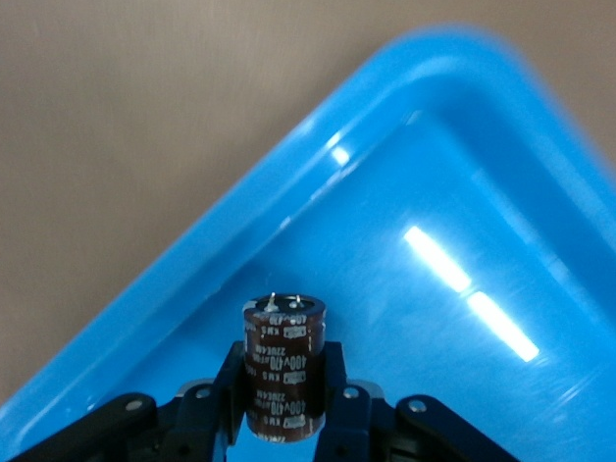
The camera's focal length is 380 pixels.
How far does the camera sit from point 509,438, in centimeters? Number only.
17.4
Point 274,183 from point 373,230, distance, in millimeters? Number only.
54
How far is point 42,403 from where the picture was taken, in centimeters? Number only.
14.3
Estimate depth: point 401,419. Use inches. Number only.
4.2
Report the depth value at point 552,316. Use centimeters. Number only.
16.7
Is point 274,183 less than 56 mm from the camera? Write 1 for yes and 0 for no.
0
